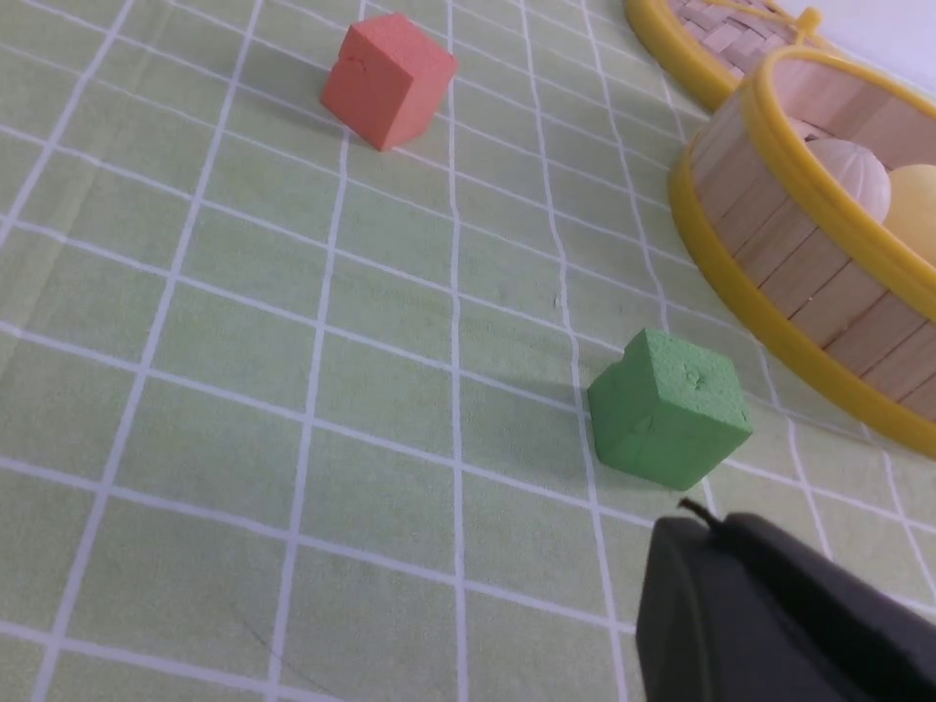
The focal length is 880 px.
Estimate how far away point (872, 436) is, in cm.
36.7
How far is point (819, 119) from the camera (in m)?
0.50
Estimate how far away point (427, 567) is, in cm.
23.3
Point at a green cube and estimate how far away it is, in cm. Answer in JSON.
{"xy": [668, 409], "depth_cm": 26.9}
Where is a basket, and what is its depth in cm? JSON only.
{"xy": [799, 263], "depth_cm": 36.4}
